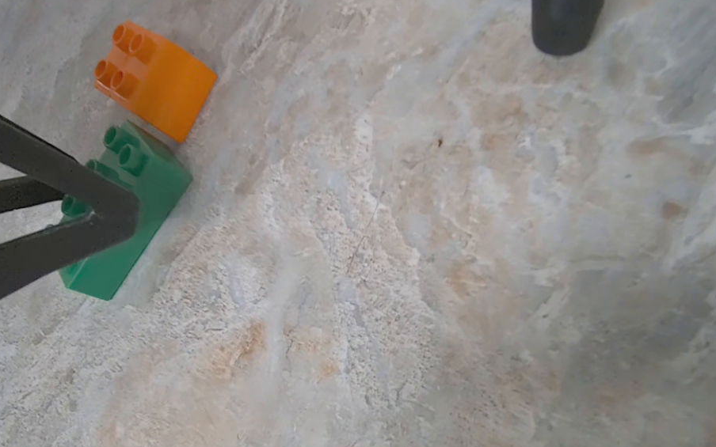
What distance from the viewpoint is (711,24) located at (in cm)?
14.3

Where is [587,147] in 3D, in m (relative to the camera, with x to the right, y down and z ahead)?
(0.063, -0.018, 0.149)

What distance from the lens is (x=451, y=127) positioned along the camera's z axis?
6.89 inches

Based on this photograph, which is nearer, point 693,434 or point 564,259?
point 693,434

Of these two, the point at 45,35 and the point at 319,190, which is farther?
the point at 45,35

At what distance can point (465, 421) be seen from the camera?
5.51 inches

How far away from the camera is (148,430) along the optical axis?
20.2 centimetres

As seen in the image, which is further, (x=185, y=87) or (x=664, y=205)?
(x=185, y=87)

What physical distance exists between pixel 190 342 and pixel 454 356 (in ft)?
0.357

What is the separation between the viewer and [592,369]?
128 mm

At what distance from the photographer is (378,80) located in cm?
19.8

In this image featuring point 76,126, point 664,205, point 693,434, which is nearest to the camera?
point 693,434

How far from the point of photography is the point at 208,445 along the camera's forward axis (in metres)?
0.184

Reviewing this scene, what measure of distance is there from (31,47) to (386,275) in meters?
0.300

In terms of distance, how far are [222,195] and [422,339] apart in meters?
0.108

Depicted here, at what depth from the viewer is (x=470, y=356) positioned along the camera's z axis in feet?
0.479

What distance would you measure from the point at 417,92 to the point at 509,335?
0.277 ft

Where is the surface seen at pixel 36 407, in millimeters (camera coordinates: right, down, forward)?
(-149, 80, 244)

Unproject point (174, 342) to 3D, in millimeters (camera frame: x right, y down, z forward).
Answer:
(-72, 45, 210)

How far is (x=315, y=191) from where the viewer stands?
19.7cm

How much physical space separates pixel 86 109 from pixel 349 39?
0.539 ft

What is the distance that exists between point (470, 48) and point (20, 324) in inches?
9.70

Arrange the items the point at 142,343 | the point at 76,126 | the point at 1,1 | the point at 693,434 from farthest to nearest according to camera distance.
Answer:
the point at 1,1
the point at 76,126
the point at 142,343
the point at 693,434
